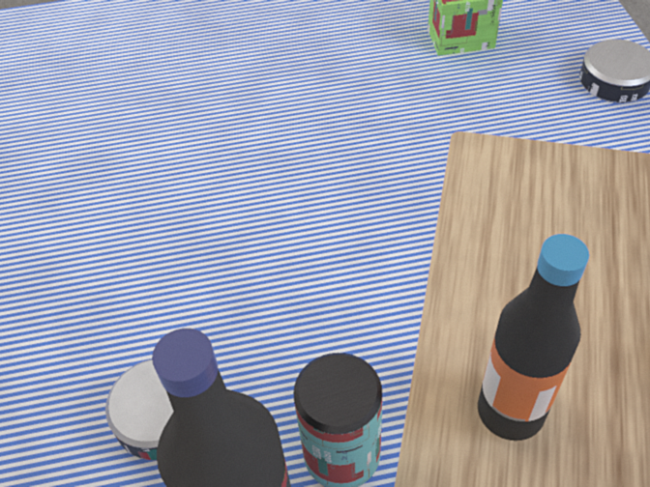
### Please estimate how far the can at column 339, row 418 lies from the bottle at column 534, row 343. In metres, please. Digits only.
0.148

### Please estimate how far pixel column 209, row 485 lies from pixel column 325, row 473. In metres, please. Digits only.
0.192

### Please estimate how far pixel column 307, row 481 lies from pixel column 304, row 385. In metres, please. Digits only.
0.125

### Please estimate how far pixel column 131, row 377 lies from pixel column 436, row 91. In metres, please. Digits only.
0.507

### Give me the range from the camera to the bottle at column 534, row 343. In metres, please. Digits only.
0.536

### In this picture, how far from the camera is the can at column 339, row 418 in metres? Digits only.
0.542

